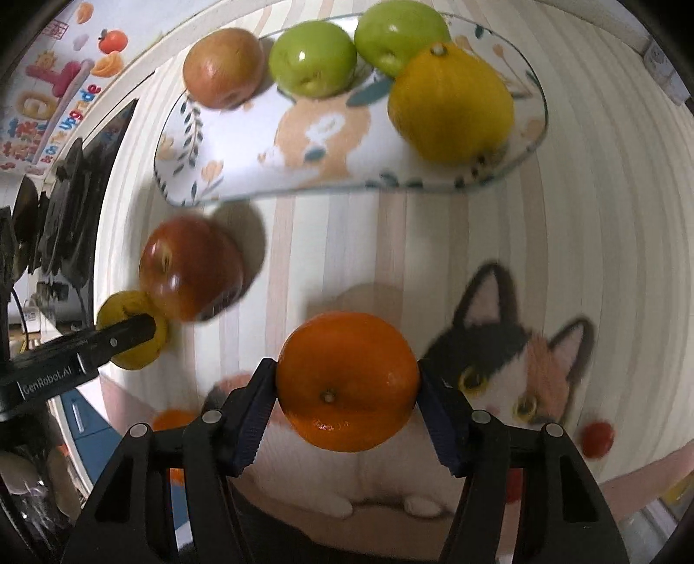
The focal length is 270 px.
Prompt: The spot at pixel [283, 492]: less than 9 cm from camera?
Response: no

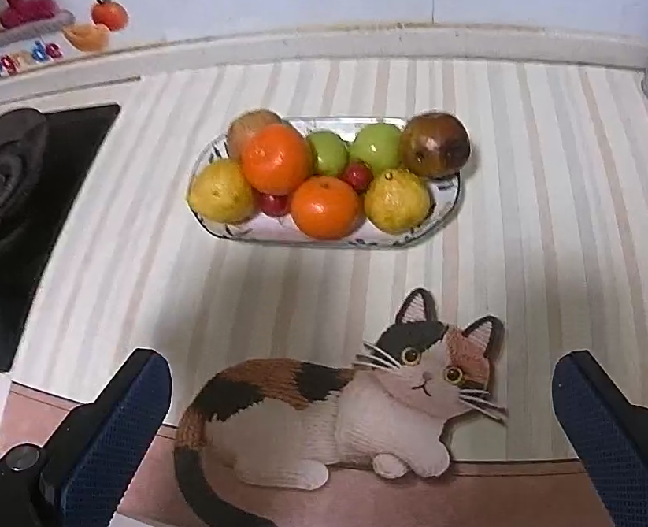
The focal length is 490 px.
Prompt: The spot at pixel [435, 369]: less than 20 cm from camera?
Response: no

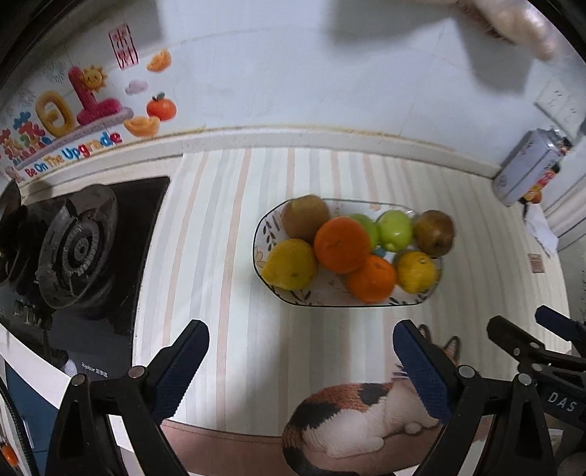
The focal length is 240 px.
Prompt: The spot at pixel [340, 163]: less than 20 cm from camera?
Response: no

